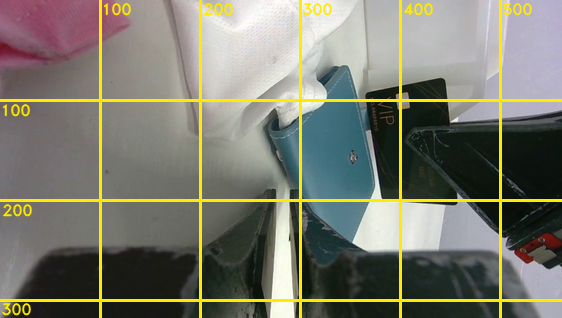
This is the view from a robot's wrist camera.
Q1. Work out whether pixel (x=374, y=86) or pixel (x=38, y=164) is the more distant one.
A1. pixel (x=374, y=86)

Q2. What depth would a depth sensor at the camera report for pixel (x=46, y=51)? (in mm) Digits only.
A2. 68

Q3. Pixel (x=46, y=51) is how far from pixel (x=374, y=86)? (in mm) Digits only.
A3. 199

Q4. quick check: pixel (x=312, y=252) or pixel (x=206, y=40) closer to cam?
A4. pixel (x=312, y=252)

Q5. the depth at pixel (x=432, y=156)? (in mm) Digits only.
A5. 186

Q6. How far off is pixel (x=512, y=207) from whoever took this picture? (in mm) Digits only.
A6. 157

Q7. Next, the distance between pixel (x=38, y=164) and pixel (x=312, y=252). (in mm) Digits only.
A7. 77

